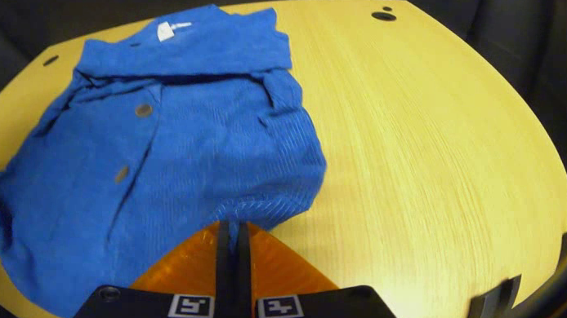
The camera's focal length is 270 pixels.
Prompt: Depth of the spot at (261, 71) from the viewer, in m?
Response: ~0.310 m

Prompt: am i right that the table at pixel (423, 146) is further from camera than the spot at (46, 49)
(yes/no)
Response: no

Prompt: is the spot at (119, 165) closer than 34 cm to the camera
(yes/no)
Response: yes

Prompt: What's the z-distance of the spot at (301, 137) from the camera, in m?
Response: ~0.247 m

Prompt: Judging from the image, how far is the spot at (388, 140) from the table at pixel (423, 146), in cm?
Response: ~4.1 cm

